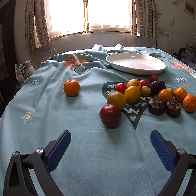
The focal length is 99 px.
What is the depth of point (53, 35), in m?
0.876
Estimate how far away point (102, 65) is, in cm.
36.1
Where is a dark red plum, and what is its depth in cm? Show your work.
Location: (110, 115)
Endpoints: (99, 112), (119, 119)
Size in the image = √((119 - 99)² + (119 - 112)²) = 21 px
True size ≈ 3.7 cm
Depth = focal length × true size / size in the image = 99 × 3.7 / 21 = 17.4 cm
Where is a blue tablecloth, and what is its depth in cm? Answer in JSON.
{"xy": [81, 161], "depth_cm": 12.6}
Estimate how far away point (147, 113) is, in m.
0.202
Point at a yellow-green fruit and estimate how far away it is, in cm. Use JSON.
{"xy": [116, 100], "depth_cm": 19.4}
